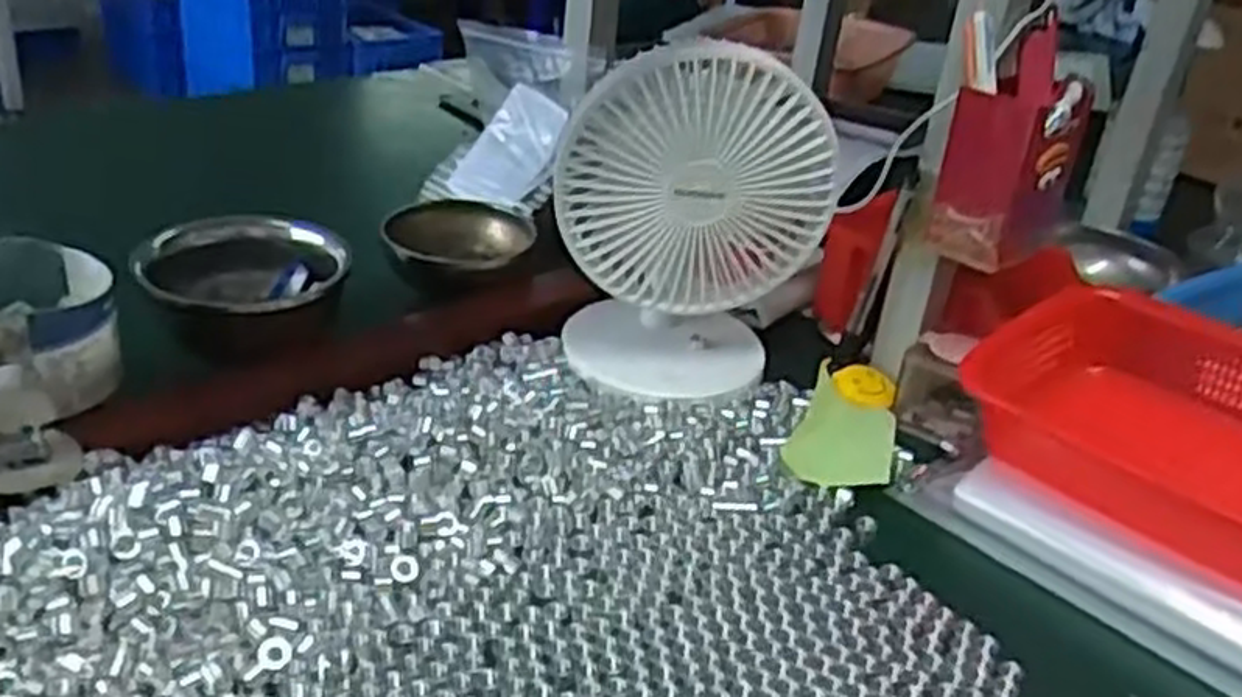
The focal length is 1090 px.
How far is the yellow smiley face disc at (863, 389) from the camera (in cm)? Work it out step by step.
Opposite edges: (831, 378), (896, 392)
Physical span ≈ 4.2 cm
Span in the image = √((896 - 831)² + (392 - 378)²) = 66 px
Distance = focal length · physical span / span in the image = 1090 · 4.2 / 66 = 69.4 cm
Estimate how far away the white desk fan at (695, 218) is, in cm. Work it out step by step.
Opposite edges: (695, 38), (695, 399)
Physical span ≈ 22.3 cm
Span in the image = 399 - 38 = 361 px
Distance = focal length · physical span / span in the image = 1090 · 22.3 / 361 = 67.3 cm
